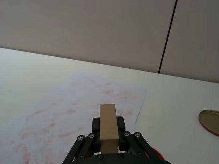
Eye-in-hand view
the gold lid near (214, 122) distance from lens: 300 millimetres
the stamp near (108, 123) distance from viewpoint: 158 millimetres
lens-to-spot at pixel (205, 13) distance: 350 millimetres
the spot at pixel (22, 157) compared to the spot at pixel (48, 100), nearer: the spot at pixel (22, 157)
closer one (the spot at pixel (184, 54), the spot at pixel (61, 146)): the spot at pixel (61, 146)
